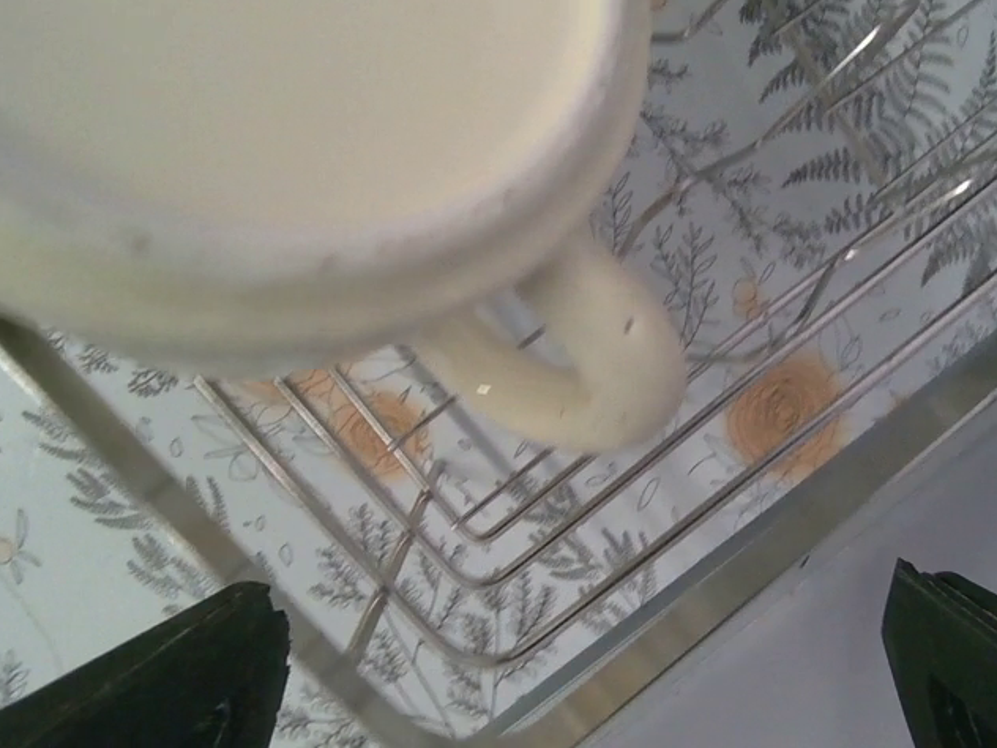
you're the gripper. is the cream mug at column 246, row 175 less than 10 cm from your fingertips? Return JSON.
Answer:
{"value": true}
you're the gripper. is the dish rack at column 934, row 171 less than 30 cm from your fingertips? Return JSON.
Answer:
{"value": true}
